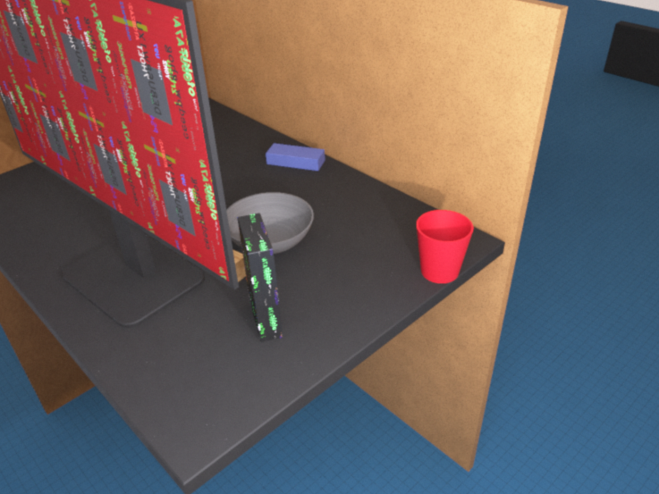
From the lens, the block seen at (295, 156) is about 133.0 centimetres away.
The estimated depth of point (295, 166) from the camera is 134.5 centimetres.
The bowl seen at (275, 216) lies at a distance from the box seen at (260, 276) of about 33.4 centimetres.
